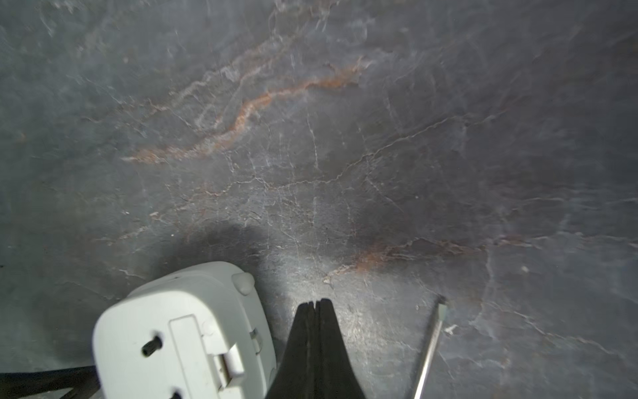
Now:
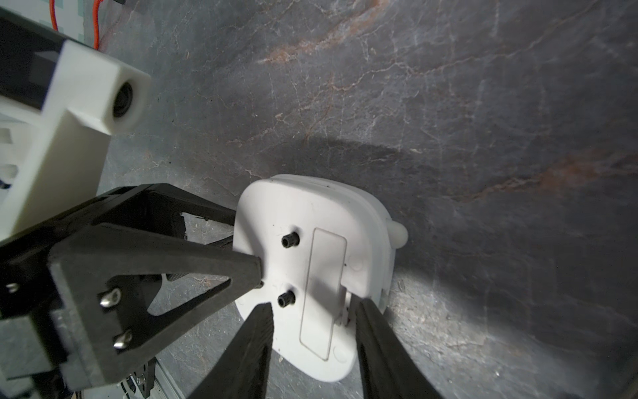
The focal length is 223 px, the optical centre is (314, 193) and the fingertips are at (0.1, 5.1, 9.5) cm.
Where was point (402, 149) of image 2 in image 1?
[270, 246]
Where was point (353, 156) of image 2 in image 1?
[232, 252]
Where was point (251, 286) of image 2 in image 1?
out of view
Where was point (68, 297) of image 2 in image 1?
out of view
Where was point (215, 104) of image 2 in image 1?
[70, 198]
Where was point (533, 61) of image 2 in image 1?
[340, 187]
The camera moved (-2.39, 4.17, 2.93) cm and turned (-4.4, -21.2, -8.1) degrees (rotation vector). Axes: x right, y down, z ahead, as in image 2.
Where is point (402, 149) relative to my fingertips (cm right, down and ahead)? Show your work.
Same point in image 1: (270, 246)
Lens distortion: small, but non-square pixels can throw off triangulation
Depth by eye ~ 11.8 cm
Right of the camera ~ 4.7 cm
Down from the camera ~ -2.1 cm
From the fingertips = (right, down, depth) - fingertips = (4.7, -2.1, 11.8) - (0.1, 5.1, 9.5) = (4.6, -7.2, 2.3) cm
Between the fingers? no
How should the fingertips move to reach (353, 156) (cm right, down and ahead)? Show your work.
Same point in image 1: (232, 252)
Lens distortion: small, but non-square pixels can throw off triangulation
Depth by eye ~ 13.4 cm
Right of the camera ~ 2.3 cm
Down from the camera ~ -2.0 cm
From the fingertips = (right, down, depth) - fingertips = (2.3, -2.0, 13.4) - (0.1, 5.1, 9.5) = (2.2, -7.1, 3.9) cm
Between the fingers? no
